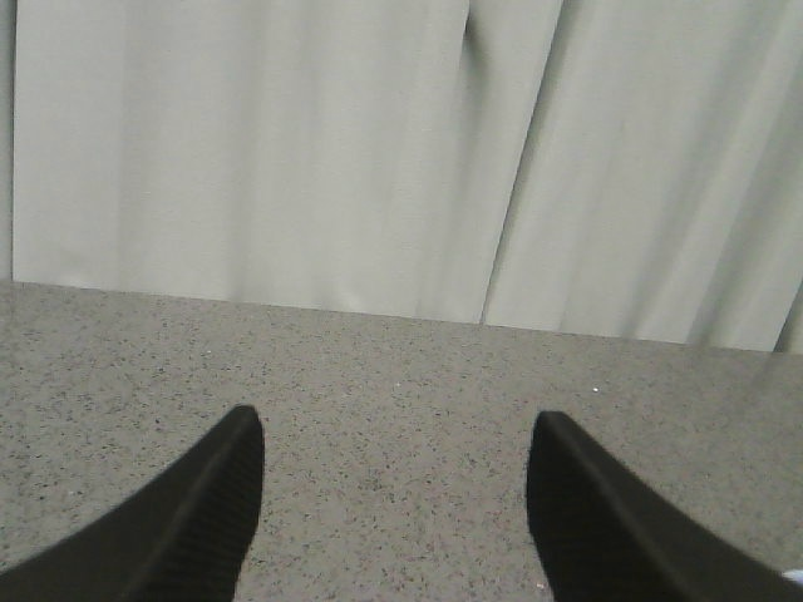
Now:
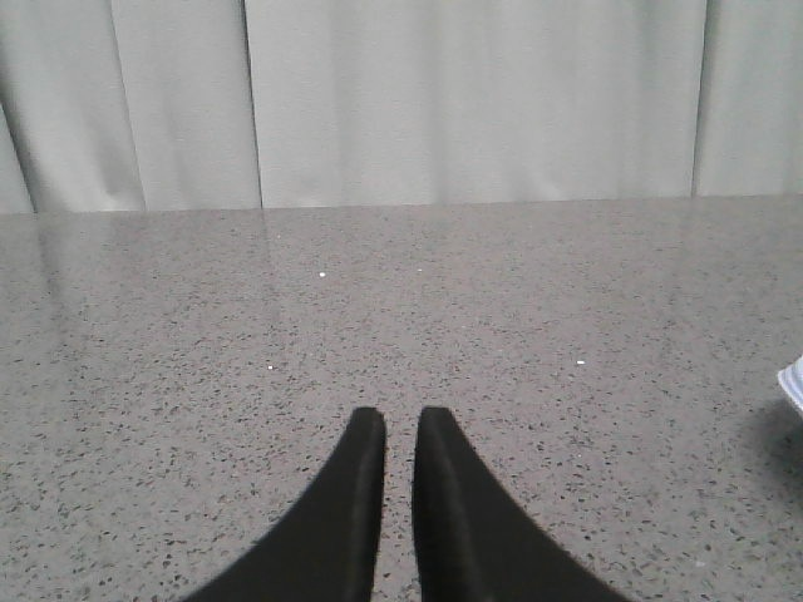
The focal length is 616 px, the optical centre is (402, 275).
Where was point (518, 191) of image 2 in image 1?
[319, 294]
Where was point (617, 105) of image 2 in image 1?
[428, 232]
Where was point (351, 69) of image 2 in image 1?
[145, 145]
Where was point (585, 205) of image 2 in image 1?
[381, 324]
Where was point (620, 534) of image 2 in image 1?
out of view
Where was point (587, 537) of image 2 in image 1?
out of view
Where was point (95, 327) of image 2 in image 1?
out of view
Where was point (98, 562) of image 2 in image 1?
out of view
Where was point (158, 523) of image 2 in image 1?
out of view
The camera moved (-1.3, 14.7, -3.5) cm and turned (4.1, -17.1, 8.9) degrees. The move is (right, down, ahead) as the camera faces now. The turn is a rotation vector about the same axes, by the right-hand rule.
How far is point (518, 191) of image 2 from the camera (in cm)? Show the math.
In image 1: (319, 294)
Lens distortion: small
Without the rotation = (319, 294) rotated by (-4.1, 17.1, -8.9) degrees = (511, 337)
Shift in y = 337 - 191 = 146 px
Pixels from centre = 337 - 275 = 62 px
Depth = (focal length * move down - pixels from centre * move ahead) / shift = (616 * 14.7 - 62 * (-3.5)) / 146 = (9055.2 - (-217)) / 146 = 9272.2 / 146 = 63.5 cm
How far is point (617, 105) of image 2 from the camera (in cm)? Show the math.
In image 1: (428, 232)
Lens distortion: small
Without the rotation = (428, 232) rotated by (-4.1, 17.1, -8.9) degrees = (615, 256)
Shift in y = 256 - 105 = 151 px
Pixels from centre = 256 - 275 = -19 px
Depth = (focal length * move down - pixels from centre * move ahead) / shift = (616 * 14.7 - (-19) * (-3.5)) / 151 = (9055.2 - 66.5) / 151 = 8988.7 / 151 = 59.5 cm
